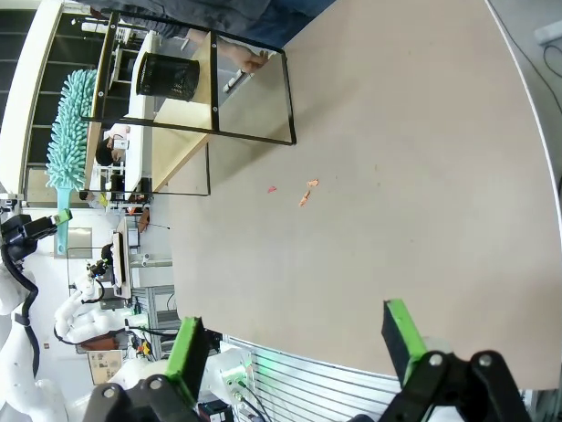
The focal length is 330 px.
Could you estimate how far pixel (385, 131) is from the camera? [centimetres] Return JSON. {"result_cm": 41.2}
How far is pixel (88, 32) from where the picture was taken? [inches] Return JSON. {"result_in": 176.4}
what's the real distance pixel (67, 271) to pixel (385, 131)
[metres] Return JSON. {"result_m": 6.134}
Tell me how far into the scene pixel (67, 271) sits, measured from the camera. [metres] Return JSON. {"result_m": 4.952}
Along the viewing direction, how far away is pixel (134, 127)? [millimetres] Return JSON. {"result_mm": 2056}
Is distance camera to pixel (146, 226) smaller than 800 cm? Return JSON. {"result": true}
